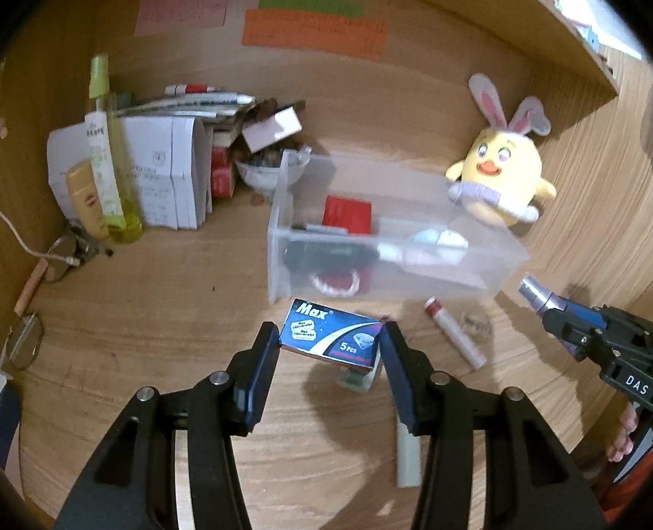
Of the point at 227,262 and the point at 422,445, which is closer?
the point at 422,445

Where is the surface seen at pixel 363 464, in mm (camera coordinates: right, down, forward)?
(24, 132, 133)

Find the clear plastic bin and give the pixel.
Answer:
(276, 227)

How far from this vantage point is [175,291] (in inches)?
8.33

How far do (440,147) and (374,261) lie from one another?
35.5 centimetres

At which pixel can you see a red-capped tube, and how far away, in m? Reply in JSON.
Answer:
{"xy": [456, 332], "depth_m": 0.210}

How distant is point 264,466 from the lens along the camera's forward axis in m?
0.12

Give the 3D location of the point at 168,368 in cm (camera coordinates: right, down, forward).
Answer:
(-11.9, 7.8, 15.9)

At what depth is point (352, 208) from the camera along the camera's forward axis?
300 mm

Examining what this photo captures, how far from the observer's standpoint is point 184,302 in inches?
8.09

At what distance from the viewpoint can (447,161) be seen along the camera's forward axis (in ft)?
1.45

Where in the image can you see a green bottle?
[103,150]

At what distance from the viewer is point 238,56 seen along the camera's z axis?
266mm

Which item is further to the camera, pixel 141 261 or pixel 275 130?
pixel 275 130

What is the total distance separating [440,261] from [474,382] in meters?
0.11

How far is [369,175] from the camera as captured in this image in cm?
30.8

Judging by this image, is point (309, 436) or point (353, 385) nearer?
point (309, 436)

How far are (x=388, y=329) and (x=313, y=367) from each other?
3.89 inches

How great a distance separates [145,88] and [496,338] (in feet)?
1.88

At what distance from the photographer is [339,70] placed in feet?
1.01
